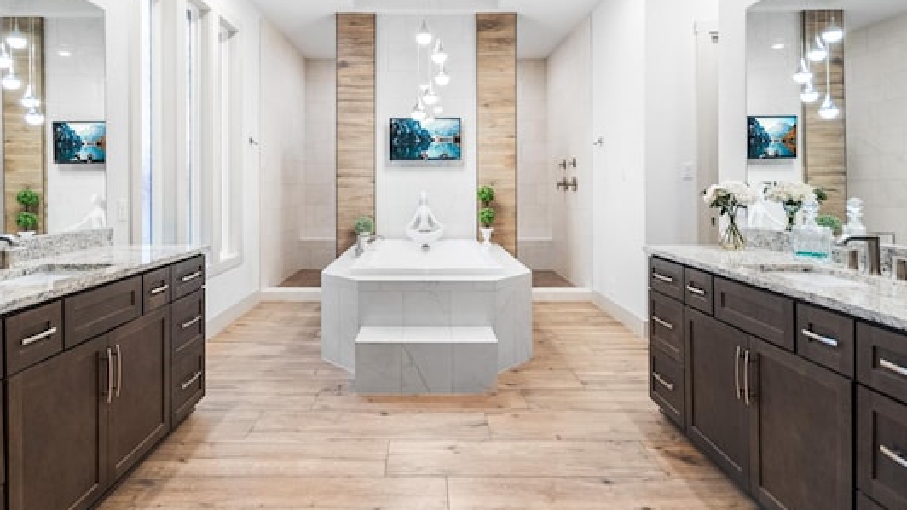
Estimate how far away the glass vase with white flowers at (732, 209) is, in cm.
254.3
